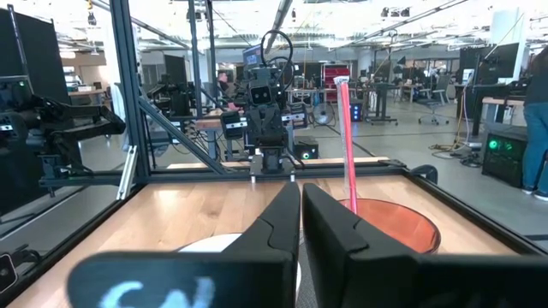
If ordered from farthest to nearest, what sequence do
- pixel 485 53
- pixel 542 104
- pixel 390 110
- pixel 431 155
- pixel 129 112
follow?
pixel 390 110 → pixel 431 155 → pixel 485 53 → pixel 542 104 → pixel 129 112

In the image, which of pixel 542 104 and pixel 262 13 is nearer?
pixel 542 104

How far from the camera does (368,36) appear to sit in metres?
4.435

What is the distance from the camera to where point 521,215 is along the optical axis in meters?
2.045

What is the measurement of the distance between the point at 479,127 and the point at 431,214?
144.93 inches

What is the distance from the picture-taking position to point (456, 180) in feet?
8.975

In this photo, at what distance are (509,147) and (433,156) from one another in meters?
0.991

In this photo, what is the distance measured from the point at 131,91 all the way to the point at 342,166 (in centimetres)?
62.4

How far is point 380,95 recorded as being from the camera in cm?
463.3

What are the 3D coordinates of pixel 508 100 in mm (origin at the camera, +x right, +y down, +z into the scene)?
(2316, -511, 2709)

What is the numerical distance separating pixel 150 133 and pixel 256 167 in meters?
0.327

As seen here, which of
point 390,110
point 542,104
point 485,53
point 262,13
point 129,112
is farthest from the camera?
point 390,110

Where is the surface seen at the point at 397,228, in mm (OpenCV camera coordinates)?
(102, 62, 226)

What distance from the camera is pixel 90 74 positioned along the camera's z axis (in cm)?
390.0

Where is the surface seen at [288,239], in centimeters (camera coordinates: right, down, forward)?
(0.4, 2.0, 6.4)

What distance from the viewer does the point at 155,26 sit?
12.703ft

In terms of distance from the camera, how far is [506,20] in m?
3.872

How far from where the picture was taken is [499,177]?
2.676m

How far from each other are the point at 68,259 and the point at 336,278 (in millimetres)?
517

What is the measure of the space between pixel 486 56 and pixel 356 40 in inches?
73.64

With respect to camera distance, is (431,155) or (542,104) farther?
(431,155)

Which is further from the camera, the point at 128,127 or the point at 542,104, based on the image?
the point at 542,104

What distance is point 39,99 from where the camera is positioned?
71.4 cm
